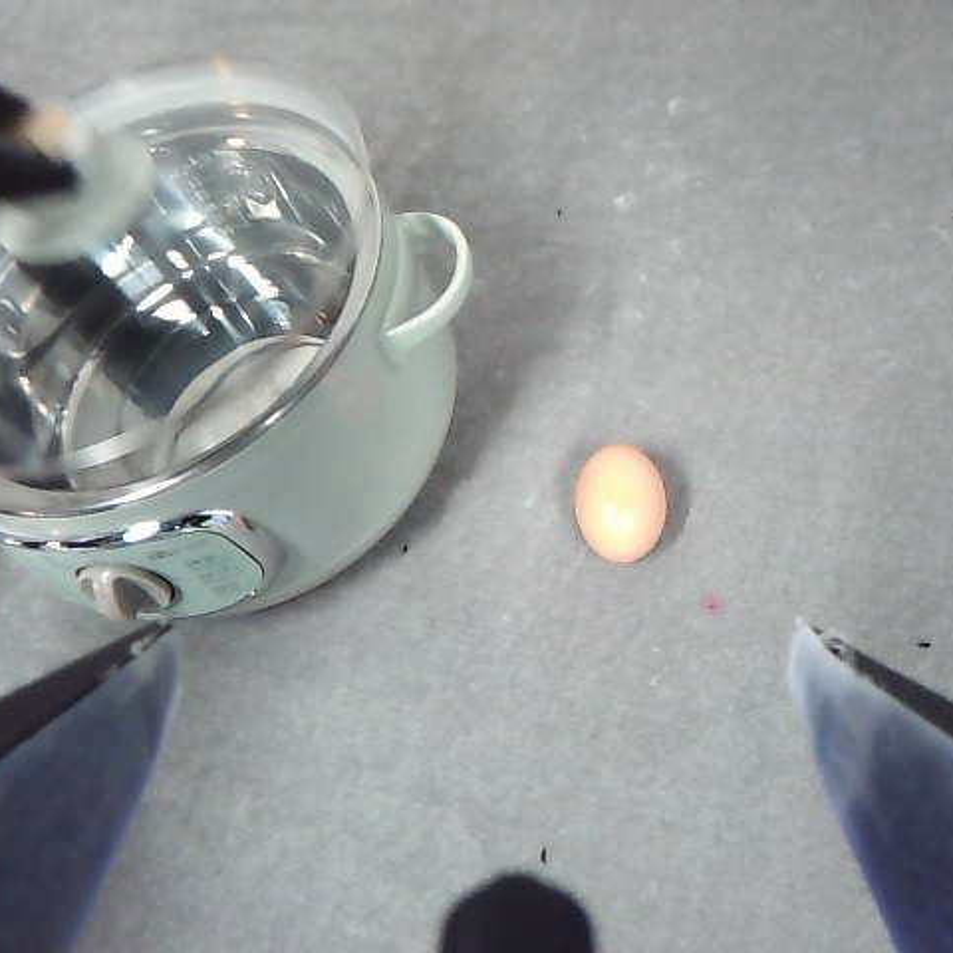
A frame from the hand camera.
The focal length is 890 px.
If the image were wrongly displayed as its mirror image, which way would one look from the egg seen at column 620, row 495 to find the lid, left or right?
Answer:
right
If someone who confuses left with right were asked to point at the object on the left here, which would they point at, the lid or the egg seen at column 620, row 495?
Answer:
the egg
